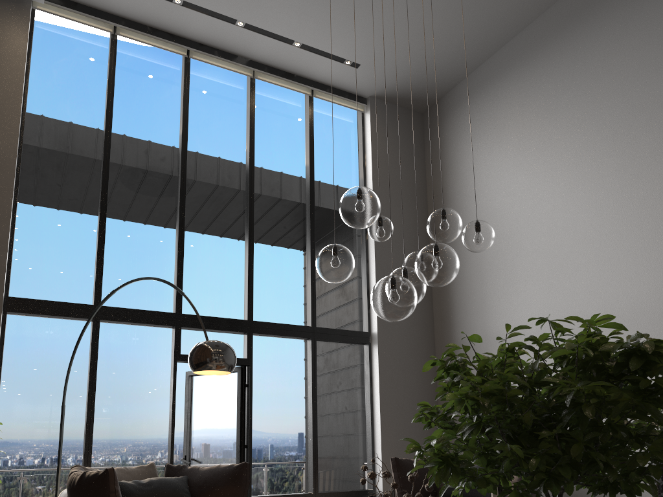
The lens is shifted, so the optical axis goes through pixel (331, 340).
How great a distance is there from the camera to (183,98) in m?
6.89

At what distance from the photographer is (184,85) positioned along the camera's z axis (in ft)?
22.7

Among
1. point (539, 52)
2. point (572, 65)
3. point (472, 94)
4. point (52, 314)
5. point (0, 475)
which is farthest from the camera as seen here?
point (472, 94)

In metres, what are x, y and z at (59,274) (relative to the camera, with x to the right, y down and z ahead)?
(-2.86, -0.70, 5.96)

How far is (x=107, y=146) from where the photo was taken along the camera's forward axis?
6.33 meters

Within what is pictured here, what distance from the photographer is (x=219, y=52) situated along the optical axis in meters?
7.14

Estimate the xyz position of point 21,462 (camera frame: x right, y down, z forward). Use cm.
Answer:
(-301, 118, 550)

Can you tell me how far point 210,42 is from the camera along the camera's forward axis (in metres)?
7.01

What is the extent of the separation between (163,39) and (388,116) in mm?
3200

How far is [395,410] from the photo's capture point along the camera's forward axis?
7.39m

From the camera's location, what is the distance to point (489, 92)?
7338 mm

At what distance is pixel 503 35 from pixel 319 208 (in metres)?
3.10

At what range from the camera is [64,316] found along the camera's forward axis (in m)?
5.81

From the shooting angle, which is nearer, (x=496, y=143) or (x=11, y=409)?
(x=11, y=409)

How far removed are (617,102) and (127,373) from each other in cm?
578

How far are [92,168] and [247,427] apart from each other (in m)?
3.39

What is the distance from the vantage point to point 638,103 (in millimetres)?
5480

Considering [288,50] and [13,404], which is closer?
[13,404]

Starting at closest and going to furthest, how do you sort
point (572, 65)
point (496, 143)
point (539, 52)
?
point (572, 65) → point (539, 52) → point (496, 143)

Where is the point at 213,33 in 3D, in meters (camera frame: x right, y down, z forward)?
(-1.43, -3.72, 6.86)

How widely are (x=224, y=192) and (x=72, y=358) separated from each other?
3.10 metres

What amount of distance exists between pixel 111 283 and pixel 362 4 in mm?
4237

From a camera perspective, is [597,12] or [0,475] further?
[597,12]
